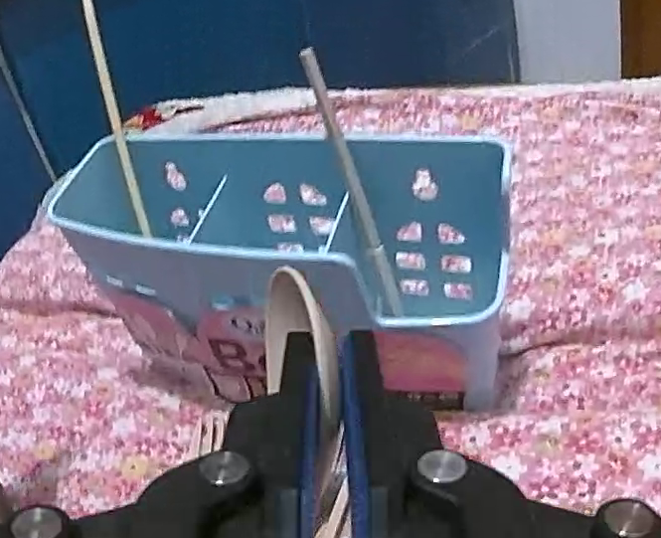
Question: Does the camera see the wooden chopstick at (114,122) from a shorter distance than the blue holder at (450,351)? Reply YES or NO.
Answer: NO.

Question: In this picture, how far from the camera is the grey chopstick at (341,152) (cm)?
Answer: 24.3 cm.

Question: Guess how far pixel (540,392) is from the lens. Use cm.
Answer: 27.5 cm.

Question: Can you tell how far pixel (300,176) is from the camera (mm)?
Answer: 266 mm.

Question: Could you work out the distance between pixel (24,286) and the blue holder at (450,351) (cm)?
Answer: 32.9 cm.

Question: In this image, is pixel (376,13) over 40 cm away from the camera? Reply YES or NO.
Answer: YES.

